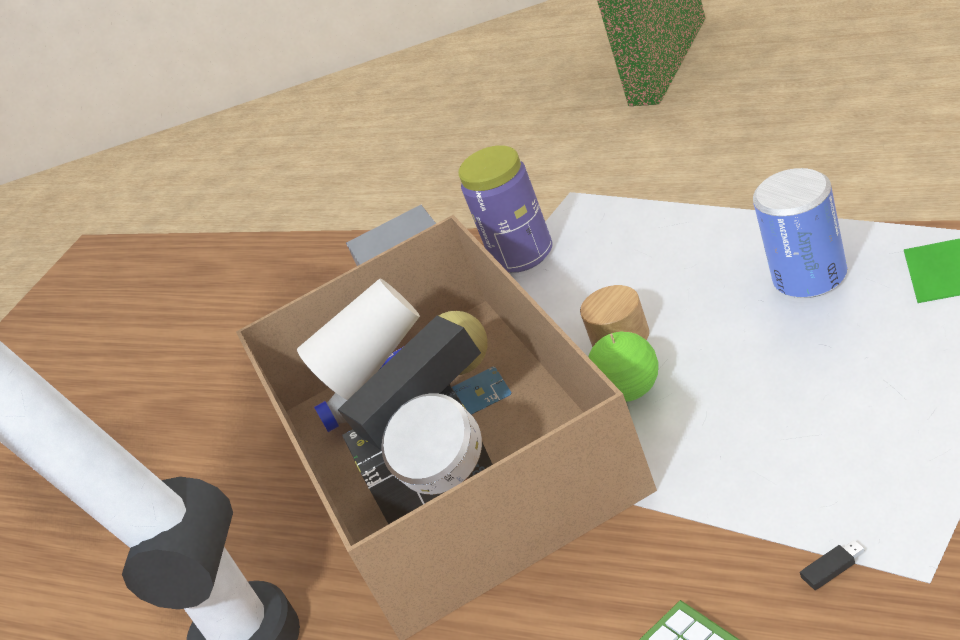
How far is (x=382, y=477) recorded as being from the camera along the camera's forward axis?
46.23 inches

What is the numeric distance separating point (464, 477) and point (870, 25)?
2.249m

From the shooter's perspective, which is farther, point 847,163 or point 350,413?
point 847,163

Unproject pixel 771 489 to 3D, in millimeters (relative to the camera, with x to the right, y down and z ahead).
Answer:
(249, 145, 1103)

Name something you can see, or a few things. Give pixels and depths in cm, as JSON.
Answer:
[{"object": "block", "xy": [410, 377], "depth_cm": 117.0}, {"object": "cylinder", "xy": [613, 313], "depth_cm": 128.2}]

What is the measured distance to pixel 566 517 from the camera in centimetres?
111.5

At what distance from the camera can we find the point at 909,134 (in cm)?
262.8

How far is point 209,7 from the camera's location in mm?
3641

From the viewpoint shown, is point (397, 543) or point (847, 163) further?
point (847, 163)

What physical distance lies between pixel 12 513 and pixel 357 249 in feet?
1.610

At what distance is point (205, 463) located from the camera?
54.65 inches

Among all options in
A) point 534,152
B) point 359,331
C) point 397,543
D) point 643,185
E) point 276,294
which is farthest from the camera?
point 534,152

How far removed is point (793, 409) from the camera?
3.826 feet

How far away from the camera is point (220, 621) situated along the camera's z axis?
3.603ft

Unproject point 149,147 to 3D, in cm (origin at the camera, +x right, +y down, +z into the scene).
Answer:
(-97.2, -50.7, 379.9)

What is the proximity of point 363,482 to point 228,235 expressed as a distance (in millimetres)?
602

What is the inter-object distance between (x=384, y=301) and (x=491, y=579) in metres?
0.299

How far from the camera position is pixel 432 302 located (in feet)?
4.642
